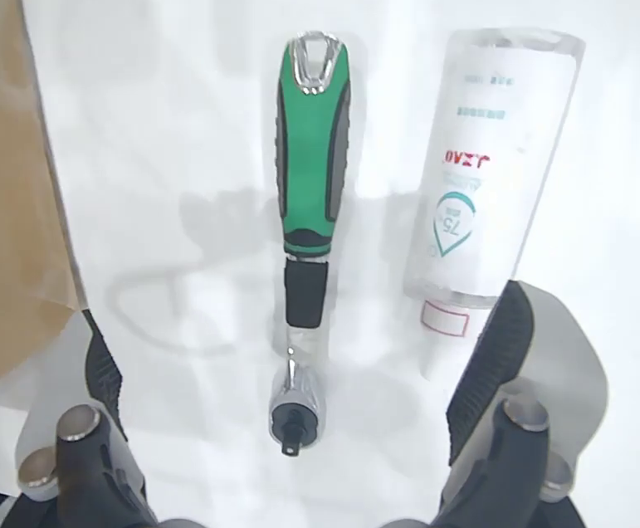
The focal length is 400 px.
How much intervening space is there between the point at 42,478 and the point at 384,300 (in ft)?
0.519

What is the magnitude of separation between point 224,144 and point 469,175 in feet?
0.360

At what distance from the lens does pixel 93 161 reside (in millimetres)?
197

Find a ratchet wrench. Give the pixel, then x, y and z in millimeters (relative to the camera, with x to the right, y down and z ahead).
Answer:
(311, 163), at (-4, -41, 164)

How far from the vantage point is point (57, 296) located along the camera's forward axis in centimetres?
20.7

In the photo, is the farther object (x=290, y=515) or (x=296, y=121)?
(x=290, y=515)

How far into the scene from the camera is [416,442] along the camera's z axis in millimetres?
238

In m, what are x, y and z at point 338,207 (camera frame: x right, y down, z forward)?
(0.007, -0.025, 0.177)

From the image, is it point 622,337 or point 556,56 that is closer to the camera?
point 556,56

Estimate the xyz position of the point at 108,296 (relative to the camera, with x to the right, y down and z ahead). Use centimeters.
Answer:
(-12.3, 1.9, 22.8)

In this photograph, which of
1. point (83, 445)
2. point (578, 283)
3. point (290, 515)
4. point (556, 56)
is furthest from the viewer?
point (290, 515)

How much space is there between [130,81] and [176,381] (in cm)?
17.0

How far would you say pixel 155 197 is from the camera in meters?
0.200

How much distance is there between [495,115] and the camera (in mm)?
136

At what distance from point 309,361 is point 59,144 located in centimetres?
17.1

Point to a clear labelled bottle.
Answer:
[490, 172]

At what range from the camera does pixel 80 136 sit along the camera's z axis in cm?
19.3

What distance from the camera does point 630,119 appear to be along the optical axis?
15.7cm

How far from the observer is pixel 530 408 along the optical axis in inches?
2.97
